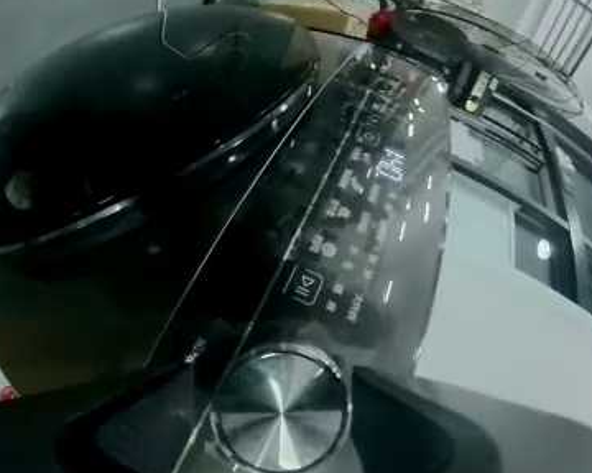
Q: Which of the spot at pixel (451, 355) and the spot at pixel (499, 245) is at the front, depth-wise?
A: The spot at pixel (451, 355) is nearer.
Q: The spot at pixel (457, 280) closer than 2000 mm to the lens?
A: yes
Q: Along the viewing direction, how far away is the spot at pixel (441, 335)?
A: Somewhere near 883 mm.
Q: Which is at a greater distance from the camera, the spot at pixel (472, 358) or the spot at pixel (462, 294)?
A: Farther: the spot at pixel (462, 294)
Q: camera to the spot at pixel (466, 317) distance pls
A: About 931 mm from the camera.
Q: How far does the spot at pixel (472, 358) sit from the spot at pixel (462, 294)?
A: My estimate is 277 mm.
